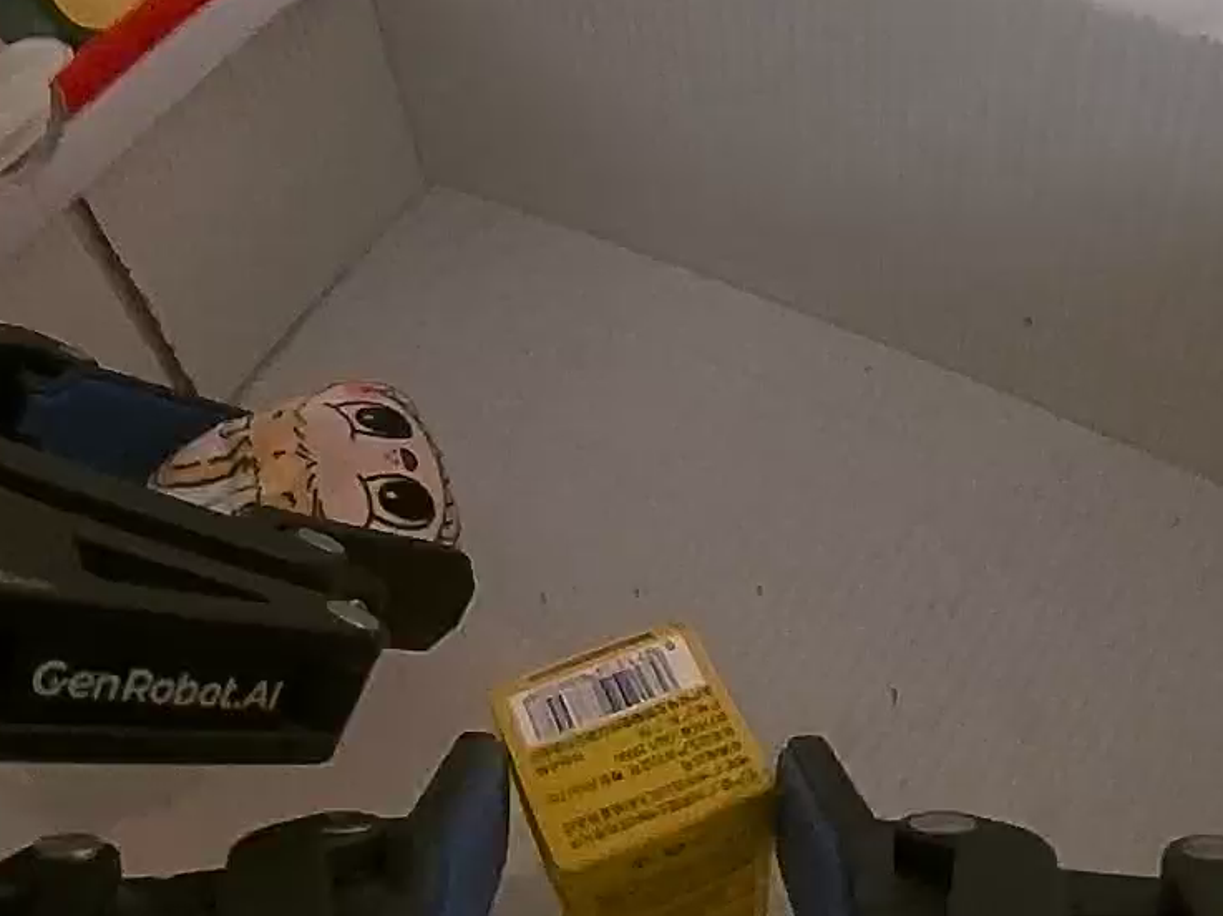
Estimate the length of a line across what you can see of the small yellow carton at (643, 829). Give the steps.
Actual size ~ 2.4 cm
Opposite edges: (546, 866), (771, 782)
Apparent size = sqrt((771 - 546)**2 + (866 - 782)**2) = 240 px
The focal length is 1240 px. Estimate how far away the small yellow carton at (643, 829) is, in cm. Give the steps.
Distance = focal length * actual size / apparent size = 1240 * 2.4 / 240 = 12.4 cm
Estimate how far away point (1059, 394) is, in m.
0.270
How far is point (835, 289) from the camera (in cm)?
29.1
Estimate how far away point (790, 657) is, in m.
0.252
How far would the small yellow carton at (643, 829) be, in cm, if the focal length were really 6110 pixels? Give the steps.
Distance = focal length * actual size / apparent size = 6110 * 2.4 / 240 = 61.1 cm
